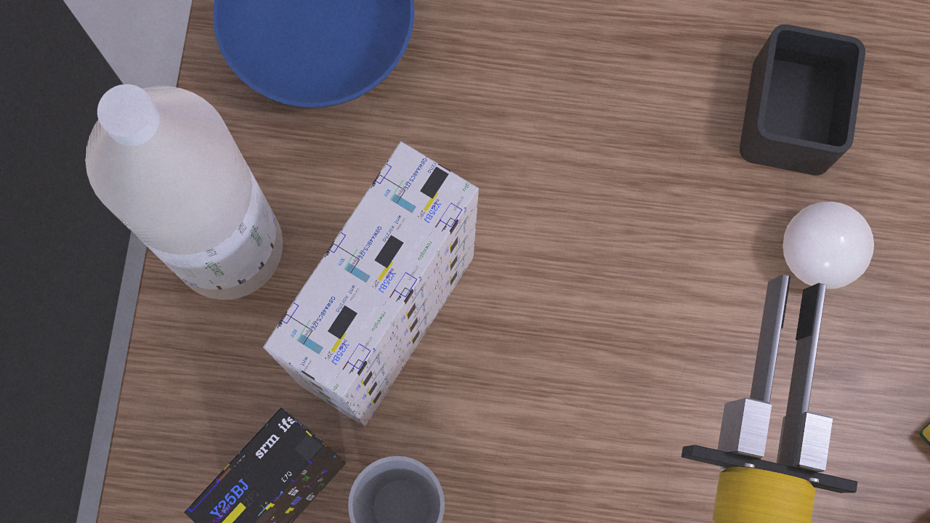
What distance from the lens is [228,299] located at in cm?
96.1

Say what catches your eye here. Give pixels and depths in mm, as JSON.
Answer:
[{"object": "bin", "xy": [803, 99], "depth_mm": 1000}]

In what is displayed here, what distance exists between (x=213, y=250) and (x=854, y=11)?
0.566 m

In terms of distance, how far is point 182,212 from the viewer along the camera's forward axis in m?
0.731

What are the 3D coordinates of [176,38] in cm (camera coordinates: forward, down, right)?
(182.8, -33.0, -42.8)

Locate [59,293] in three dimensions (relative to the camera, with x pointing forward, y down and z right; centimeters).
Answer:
(149.3, 3.8, -49.2)

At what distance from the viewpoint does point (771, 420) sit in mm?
945

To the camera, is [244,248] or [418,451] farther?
[418,451]

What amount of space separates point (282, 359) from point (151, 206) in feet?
0.399

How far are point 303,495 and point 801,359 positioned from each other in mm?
376

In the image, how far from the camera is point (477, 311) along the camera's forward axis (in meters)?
0.961

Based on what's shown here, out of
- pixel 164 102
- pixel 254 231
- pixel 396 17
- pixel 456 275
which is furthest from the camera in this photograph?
pixel 396 17

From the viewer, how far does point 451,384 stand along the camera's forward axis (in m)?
0.948

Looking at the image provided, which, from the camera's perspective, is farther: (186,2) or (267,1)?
(186,2)

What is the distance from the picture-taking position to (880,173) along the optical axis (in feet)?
3.247

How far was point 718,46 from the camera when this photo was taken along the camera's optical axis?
101.2 centimetres

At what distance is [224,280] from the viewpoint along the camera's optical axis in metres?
0.898

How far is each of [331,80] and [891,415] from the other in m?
0.512
